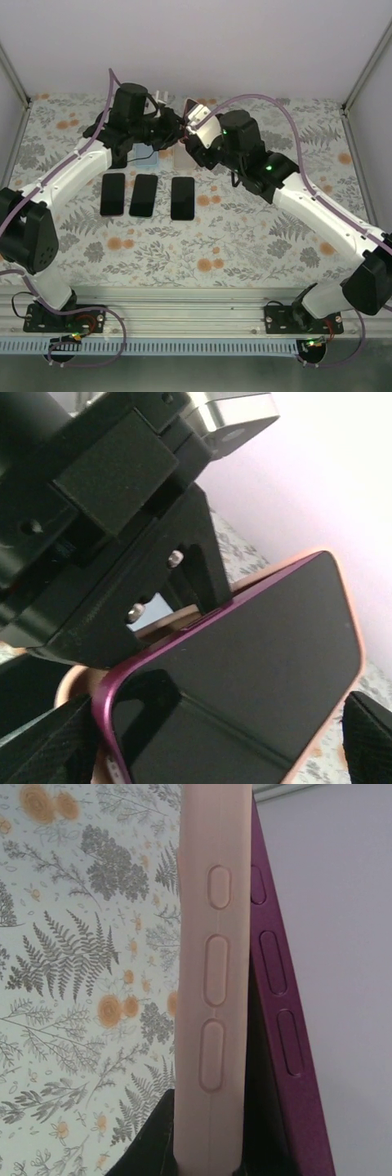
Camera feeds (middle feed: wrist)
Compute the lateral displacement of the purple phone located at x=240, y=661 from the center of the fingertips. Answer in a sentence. Relative to the jaws, the side-to-side position of the purple phone located at x=240, y=661 is 0.6 cm right.
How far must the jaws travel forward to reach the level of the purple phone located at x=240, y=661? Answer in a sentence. Only counting the approach direction, the purple phone located at x=240, y=661 is forward of the fingertip plane by 2.7 cm.
